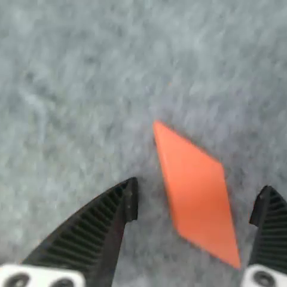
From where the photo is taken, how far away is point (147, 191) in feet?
0.40

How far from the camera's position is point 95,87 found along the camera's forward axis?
0.381 ft

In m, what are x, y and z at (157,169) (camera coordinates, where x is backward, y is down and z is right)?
(-0.123, 0.012, 0.006)

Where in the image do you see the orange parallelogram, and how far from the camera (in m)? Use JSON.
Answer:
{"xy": [191, 173], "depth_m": 0.116}

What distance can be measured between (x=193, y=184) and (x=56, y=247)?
5.9cm

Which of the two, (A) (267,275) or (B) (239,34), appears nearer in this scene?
(A) (267,275)

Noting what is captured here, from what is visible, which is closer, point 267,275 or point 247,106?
point 267,275

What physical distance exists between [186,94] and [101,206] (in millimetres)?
61

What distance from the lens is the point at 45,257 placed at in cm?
8.1

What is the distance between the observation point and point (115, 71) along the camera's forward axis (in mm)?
117

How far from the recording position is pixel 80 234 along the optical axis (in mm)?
91

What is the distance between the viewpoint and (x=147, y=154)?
121mm

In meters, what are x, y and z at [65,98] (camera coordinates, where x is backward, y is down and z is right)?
(-0.114, -0.019, -0.033)

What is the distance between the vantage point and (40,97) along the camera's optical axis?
0.11m

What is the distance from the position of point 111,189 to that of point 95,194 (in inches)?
0.52

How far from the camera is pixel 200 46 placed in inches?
4.82
